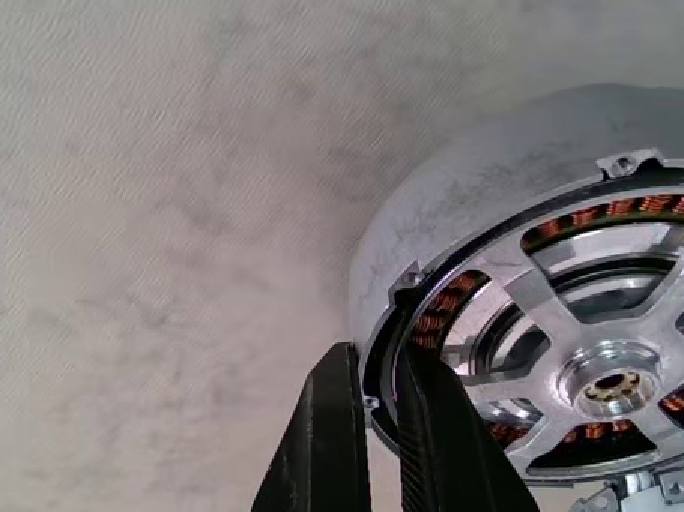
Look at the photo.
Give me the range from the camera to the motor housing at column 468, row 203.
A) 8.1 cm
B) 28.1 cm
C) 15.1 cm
A) 8.1 cm
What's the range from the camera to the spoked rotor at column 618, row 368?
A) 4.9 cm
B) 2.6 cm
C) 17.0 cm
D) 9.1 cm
D) 9.1 cm
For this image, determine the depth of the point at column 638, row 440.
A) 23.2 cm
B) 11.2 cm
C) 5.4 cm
B) 11.2 cm
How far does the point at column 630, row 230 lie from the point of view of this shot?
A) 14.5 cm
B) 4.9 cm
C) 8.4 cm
C) 8.4 cm
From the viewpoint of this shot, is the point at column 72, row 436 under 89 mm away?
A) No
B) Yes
A) No
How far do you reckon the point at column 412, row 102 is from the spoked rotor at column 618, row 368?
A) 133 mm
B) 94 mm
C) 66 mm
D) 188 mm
C) 66 mm
